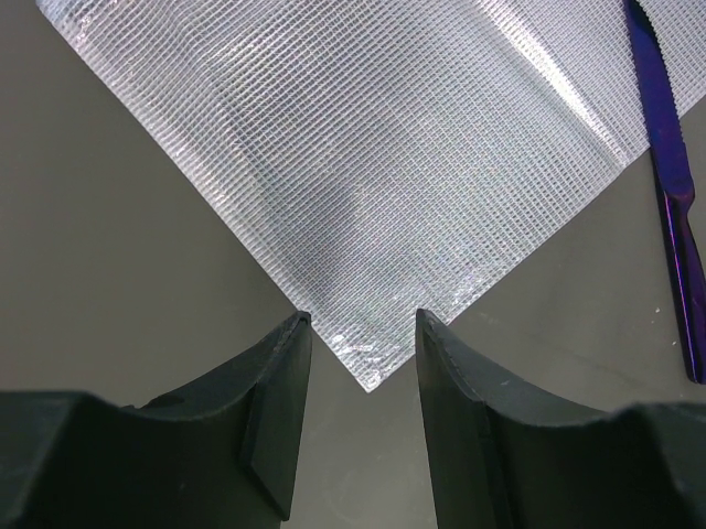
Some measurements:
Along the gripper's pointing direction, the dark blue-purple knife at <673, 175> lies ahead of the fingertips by 10.5 centimeters.
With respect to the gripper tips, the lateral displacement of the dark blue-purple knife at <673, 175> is 16.7 centimeters right.
